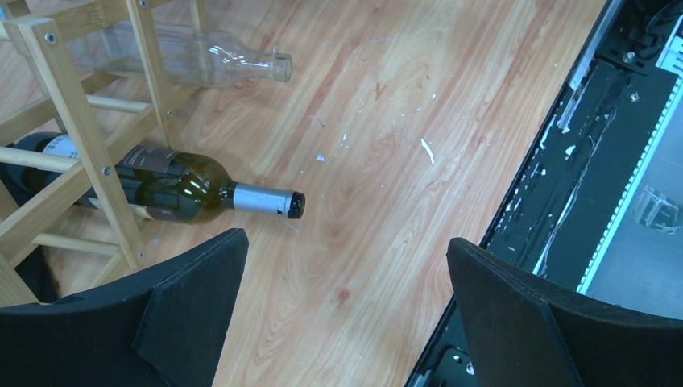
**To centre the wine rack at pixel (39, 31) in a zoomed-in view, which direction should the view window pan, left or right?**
Left

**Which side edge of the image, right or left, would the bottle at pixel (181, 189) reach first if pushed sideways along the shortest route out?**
Left

